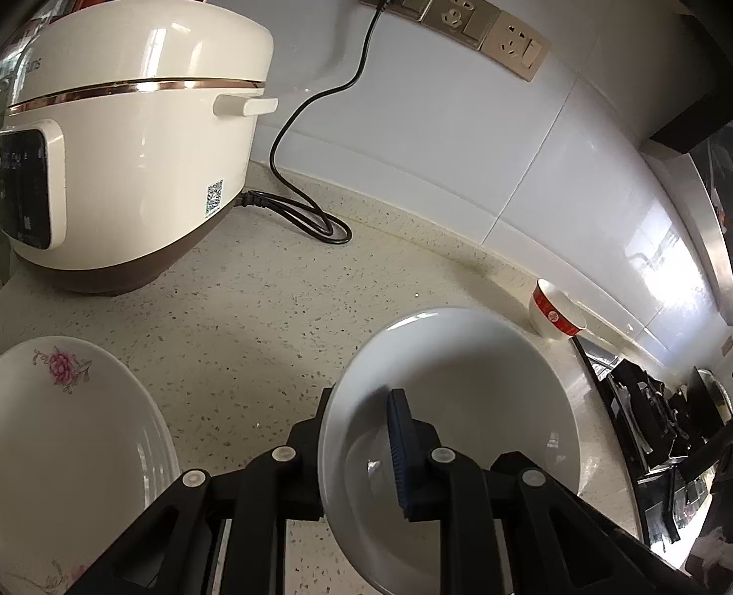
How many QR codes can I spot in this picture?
There is one QR code.
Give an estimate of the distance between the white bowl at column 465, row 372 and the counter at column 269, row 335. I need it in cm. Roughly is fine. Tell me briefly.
About 15 cm.
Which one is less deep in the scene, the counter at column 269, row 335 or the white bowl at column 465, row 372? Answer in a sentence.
The white bowl is the nearer one.
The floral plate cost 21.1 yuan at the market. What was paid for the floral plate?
The floral plate cost 21.1 yuan.
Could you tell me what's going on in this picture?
A black gripper is holding the rim of a white bowl above a speckled kitchen countertop, with a floral plate, a cream cooking appliance, a small red-banded bowl and a stove around it.
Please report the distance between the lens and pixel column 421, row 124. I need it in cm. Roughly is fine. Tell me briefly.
Close to 35 cm.
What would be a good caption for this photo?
A black gripper grasps a white bowl in a tiled kitchen.
